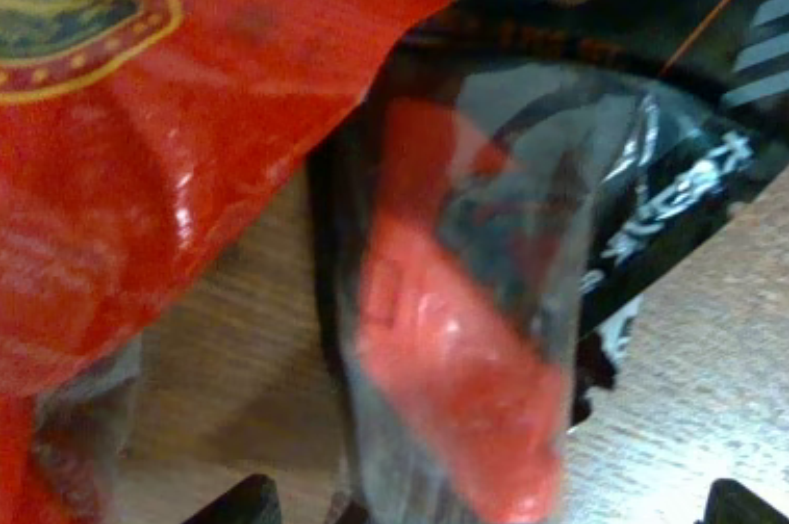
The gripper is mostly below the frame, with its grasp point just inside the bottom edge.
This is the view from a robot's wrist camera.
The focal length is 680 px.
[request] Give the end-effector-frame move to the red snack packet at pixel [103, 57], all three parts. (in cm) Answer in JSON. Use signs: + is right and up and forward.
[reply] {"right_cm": -4.2, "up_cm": 6.1, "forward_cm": 0.5}
